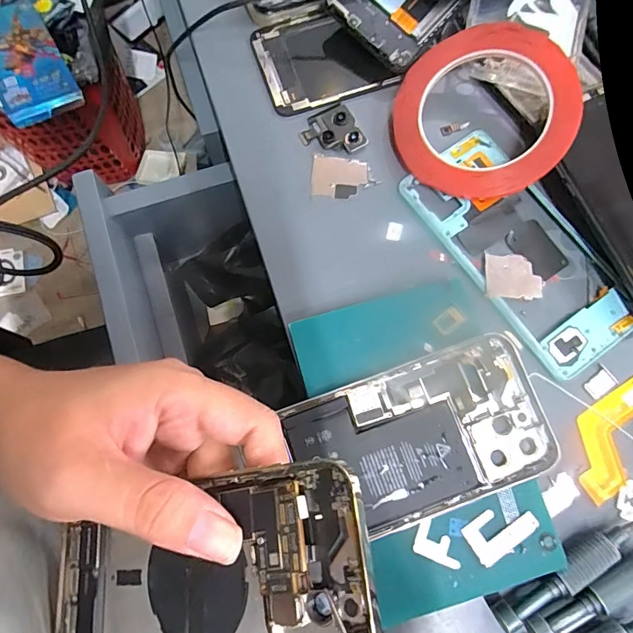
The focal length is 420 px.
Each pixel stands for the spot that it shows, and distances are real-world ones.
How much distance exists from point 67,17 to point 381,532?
3.139 feet

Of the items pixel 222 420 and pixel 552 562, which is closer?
pixel 222 420

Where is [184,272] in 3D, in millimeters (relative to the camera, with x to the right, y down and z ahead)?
(-108, -36, 348)

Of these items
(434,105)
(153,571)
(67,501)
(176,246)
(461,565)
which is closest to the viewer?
(67,501)

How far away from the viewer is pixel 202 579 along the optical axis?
175 millimetres

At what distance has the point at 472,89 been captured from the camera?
298 mm

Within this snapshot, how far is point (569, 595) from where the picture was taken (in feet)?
0.72

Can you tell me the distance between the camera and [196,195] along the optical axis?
1.135ft

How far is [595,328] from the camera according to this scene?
10.24 inches

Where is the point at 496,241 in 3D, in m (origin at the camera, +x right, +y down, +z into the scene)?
(0.117, -0.049, 0.275)

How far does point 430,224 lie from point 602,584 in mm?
224

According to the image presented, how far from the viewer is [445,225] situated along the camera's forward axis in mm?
274

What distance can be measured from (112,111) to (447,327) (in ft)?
3.07

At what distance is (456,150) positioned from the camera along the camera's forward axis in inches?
11.22

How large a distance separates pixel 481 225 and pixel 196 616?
0.854ft

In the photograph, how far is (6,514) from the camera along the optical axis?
206mm

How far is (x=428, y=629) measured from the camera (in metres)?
0.23

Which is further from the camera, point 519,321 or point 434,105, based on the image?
point 434,105

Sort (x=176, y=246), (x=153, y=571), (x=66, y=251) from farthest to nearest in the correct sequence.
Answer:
(x=66, y=251) > (x=176, y=246) > (x=153, y=571)

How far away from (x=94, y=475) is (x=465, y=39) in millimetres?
319

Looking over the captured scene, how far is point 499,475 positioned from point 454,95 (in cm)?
25.2

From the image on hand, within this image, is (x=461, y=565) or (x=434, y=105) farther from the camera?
(x=434, y=105)

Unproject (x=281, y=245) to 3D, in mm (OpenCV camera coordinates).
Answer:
(-23, -47, 281)
